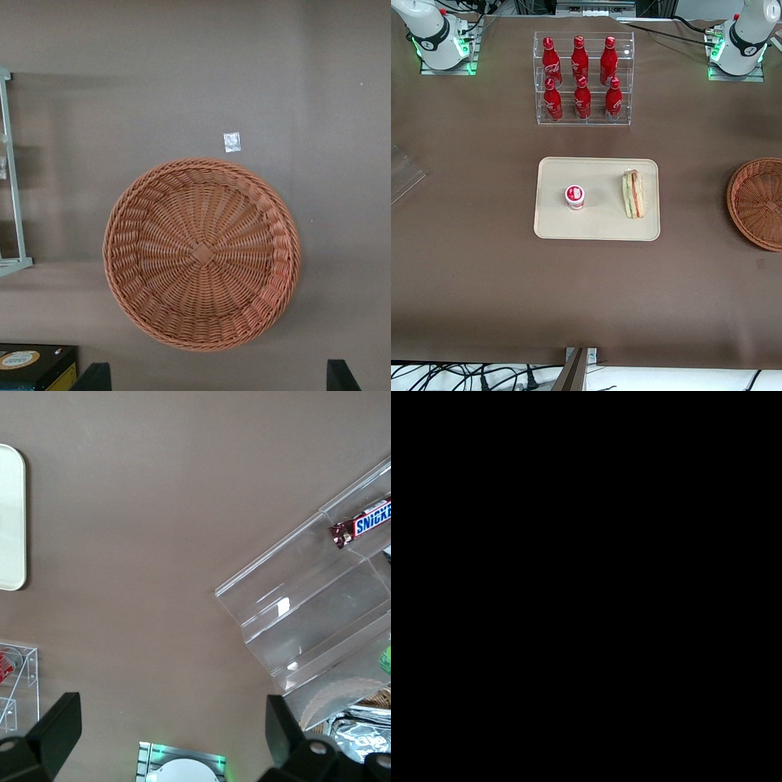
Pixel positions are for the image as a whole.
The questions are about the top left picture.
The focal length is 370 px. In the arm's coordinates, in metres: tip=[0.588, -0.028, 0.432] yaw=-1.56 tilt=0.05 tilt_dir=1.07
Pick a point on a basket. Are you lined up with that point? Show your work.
Basket: pixel (202, 254)
Spot straight below the gripper: (247, 228)
Gap right in the image: about -0.071 m
Gap up in the image: about -0.042 m
Image right, in the arm's axes = (cos(yaw), sin(yaw)) = (cos(-1.56), sin(-1.56)) = (0.011, -1.000)
Image up, in the arm's axes = (-sin(yaw), cos(yaw)) = (1.000, 0.011)
Move = gap right * image right + gap up * image up = -0.071 * (0.011, -1.000) + (-0.042) * (1.000, 0.011) = (-0.043, 0.071) m
Goal = tip + move = (0.588, -0.028) + (-0.043, 0.071) = (0.545, 0.043) m
Length of the move = sqrt((-0.043)^2 + 0.071^2) = 0.083 m
Lined up (within 0.02 m)? 0.083 >= 0.02, so no
